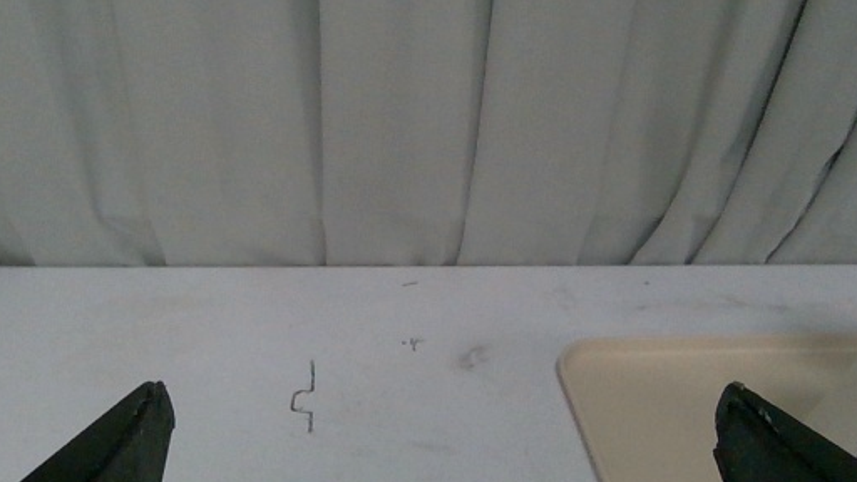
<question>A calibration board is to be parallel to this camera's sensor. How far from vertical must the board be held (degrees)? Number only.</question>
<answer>29</answer>
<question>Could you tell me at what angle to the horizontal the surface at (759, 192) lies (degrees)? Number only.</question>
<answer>80</answer>
